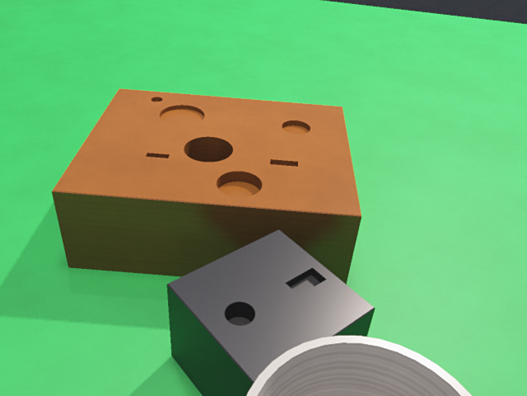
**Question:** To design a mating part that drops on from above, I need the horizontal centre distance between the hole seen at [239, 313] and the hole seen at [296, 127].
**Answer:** 167 mm

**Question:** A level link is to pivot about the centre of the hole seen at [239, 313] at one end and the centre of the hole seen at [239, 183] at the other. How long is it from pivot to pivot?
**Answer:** 92 mm

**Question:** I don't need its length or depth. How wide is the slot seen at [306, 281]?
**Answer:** 10 mm

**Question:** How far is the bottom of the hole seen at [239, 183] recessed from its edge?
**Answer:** 8 mm

